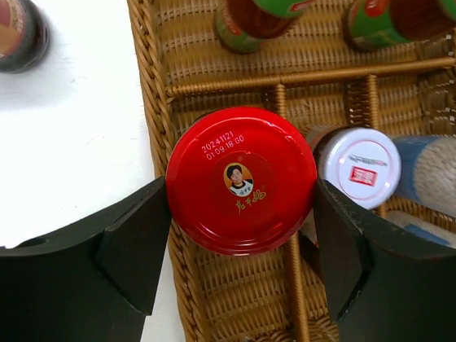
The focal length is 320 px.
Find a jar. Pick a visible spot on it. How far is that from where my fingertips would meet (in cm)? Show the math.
Where the fingertips would meet: pixel (242, 185), depth ≈ 14.9 cm
Jar: pixel (241, 171), depth ≈ 12.7 cm
Ahead = object depth - fingertip depth = 12.7 - 14.9 = -2.2 cm
Right of the fingertips ≈ 0.0 cm
Down from the fingertips ≈ -0.8 cm
Straight-line distance = √(ahead² + right² + down²) = √((-2.2)² + 0.0² + (-0.8)²) = 2.3 cm
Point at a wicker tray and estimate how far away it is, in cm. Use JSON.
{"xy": [413, 89], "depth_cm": 34.4}
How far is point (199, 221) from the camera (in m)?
0.103
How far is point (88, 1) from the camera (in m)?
0.274
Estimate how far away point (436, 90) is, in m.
0.322
